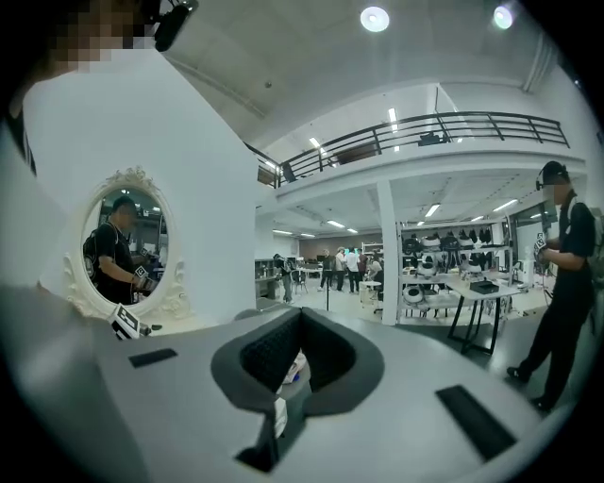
<question>Estimate, in the real 3D scene, the distance from the surface at (248, 238) to the surface at (310, 279). Answer in meters. Just the number.</question>
<answer>5.50</answer>
<question>Give an estimate of the distance between the surface at (339, 208) and the surface at (217, 140). Answer in meters. Just the number.</question>
<answer>3.84</answer>
<question>How far is the surface at (308, 119) from where the picture was taken (meters)? Just the number.</question>
<answer>3.35</answer>
<question>Say the depth of the surface at (339, 208). Answer in meters. Just the number.</question>
<answer>4.23</answer>
<question>Tell me if the surface at (217, 140) is farther away than the surface at (310, 279). True or false?</question>
<answer>false</answer>
<question>Where along the depth axis is the surface at (426, 233), counting from the camera (meters)? Just the number.</question>
<answer>2.22</answer>
<question>Which one is more distant from the lens: the surface at (248, 238) or the surface at (178, 322)?</question>
<answer>surface at (248, 238)</answer>
<question>What distance is there between the surface at (426, 233) and the surface at (178, 322) (meters)? Just the number.</question>
<answer>3.49</answer>
